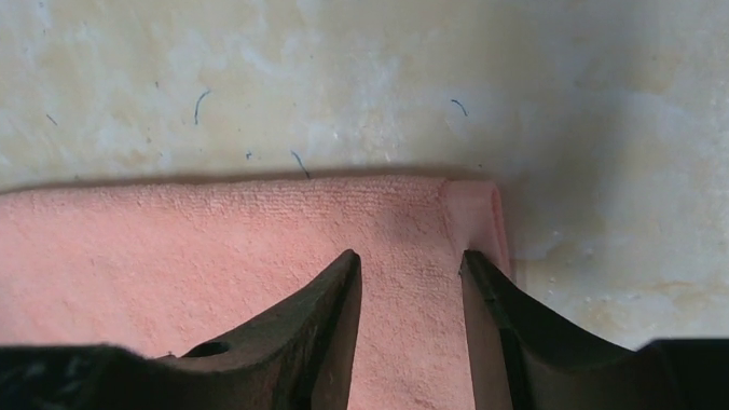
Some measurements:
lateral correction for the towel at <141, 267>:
Left
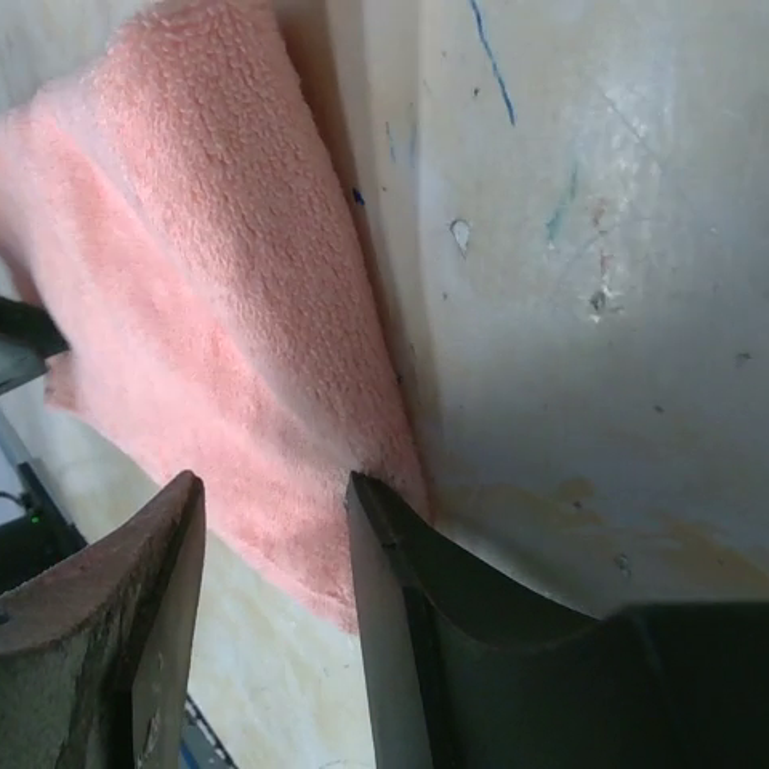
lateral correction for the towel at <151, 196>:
Left
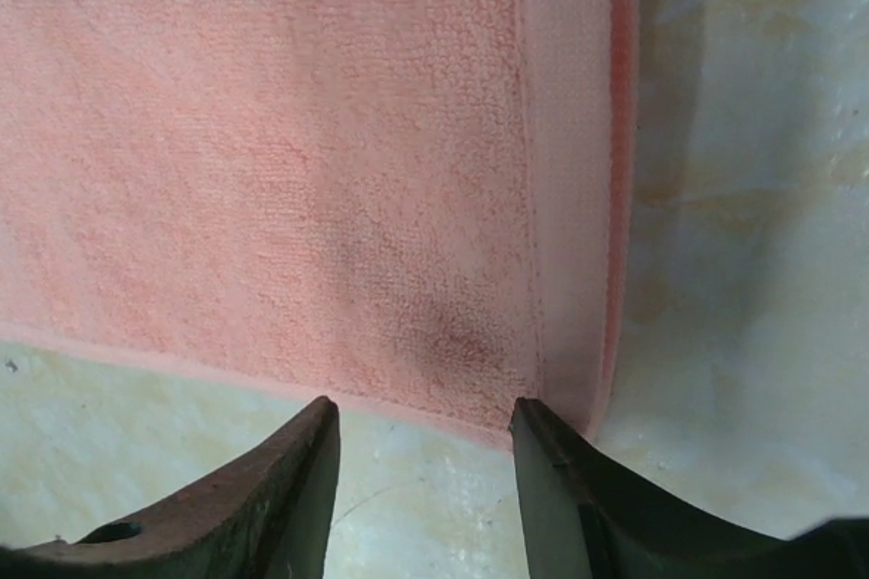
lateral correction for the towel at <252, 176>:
Left
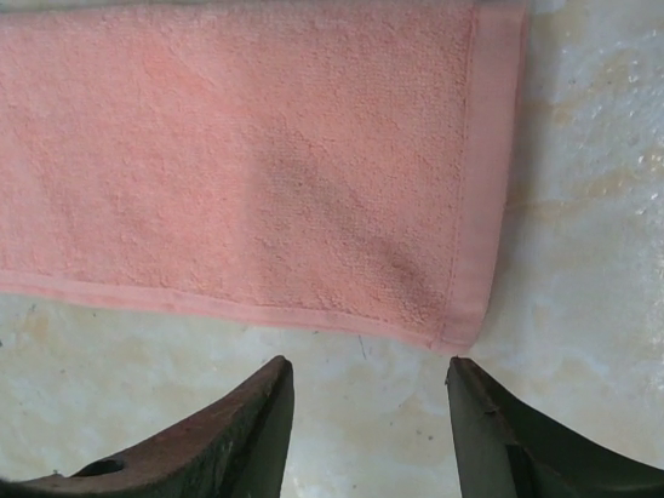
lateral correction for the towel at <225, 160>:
Left
